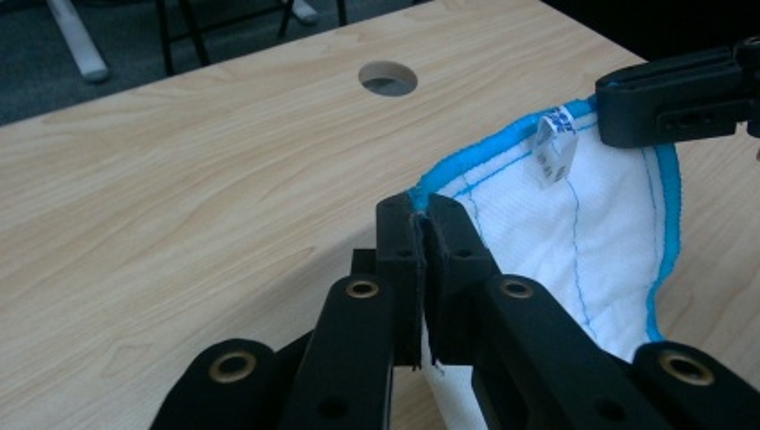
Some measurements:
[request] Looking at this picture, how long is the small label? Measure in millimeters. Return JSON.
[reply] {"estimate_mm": 23}
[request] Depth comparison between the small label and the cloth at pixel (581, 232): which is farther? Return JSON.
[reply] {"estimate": "cloth"}
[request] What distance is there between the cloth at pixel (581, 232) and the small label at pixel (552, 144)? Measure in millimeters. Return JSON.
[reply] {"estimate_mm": 48}
